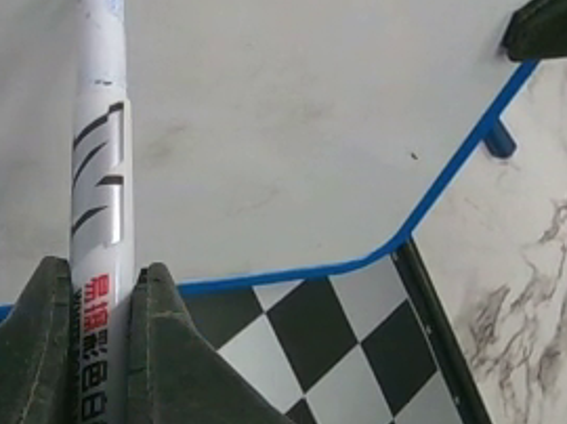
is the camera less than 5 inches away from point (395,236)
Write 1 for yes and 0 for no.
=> 0
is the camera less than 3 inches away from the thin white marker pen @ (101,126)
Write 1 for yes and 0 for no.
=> 0
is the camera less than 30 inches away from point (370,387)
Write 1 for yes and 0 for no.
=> 1
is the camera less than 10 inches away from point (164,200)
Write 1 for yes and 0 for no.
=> 1
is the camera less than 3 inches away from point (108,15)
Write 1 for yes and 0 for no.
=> 0
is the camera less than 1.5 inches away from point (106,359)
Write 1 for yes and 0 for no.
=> 0
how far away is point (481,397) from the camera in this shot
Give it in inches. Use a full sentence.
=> From the lens, point (481,397) is about 16.6 inches away.
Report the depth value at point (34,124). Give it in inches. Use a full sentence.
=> By my estimate, point (34,124) is 6.8 inches from the camera.
